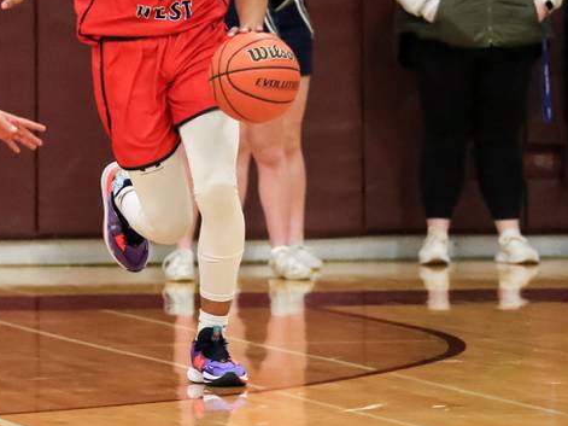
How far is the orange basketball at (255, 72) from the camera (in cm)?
973.4
